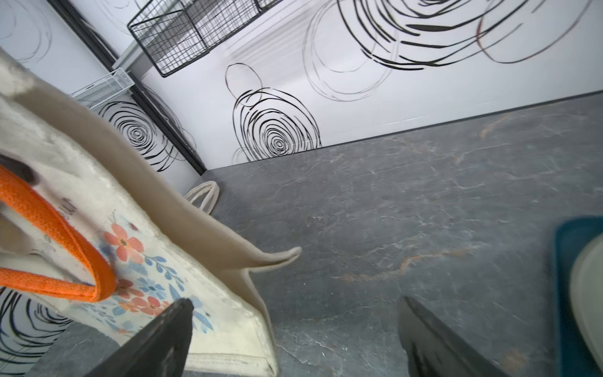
The orange handle at (x=76, y=291) is out of line with the gripper, and to fix that it must be moved in the image to the right.
In distance from the camera, the orange handle at (x=76, y=291) compared with the canvas bag at (x=105, y=185) is farther.
In the image, the sideways direction toward the canvas bag at (x=105, y=185) for the gripper is left.
Toward the canvas bag at (x=105, y=185), the orange handle at (x=76, y=291) must move in the image in this vertical direction: up.
